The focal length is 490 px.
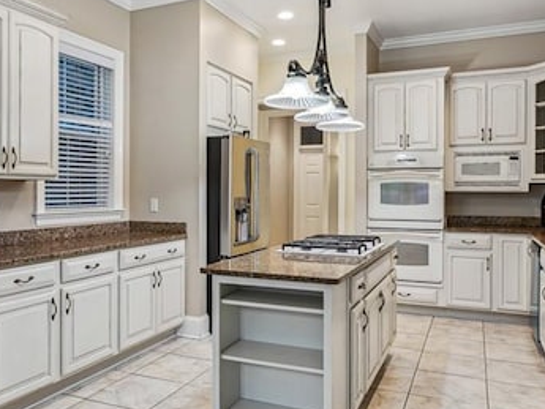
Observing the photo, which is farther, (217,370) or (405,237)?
(405,237)

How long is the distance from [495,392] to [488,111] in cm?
284

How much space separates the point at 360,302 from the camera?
2.72 meters

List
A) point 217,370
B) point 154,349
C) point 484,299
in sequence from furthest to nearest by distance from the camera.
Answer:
point 484,299
point 154,349
point 217,370

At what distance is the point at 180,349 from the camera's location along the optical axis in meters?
4.06

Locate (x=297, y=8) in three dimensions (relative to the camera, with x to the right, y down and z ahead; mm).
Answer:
(238, -1897, 4707)

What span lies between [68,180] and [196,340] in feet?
5.65

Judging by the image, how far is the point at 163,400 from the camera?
3.10 metres

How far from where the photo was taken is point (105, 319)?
133 inches

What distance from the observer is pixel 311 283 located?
2.29m

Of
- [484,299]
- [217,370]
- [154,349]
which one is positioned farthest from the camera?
[484,299]

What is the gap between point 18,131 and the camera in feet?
10.1

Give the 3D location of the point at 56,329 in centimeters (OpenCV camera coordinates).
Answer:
(-132, 76, 299)

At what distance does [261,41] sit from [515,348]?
407 cm

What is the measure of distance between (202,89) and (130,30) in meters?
0.94

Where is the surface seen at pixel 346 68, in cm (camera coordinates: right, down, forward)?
(92, -171, 614)

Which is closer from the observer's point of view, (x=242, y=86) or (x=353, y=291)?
(x=353, y=291)

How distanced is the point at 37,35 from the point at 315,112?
6.28 ft

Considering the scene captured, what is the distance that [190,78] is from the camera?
166 inches

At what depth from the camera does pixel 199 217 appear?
4269 mm

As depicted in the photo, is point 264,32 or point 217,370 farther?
point 264,32

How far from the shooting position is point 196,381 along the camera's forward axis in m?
3.40

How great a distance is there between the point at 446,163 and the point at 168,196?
285cm
